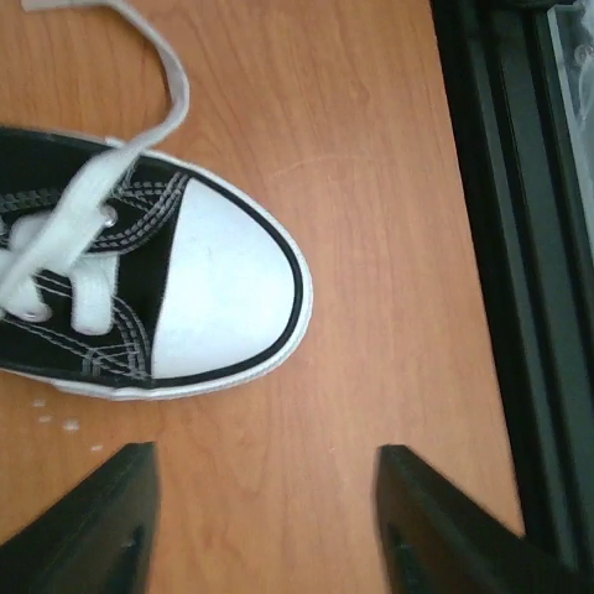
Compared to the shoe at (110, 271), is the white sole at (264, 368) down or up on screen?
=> down
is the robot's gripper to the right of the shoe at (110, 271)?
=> yep
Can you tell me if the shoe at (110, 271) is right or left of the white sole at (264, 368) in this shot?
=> left
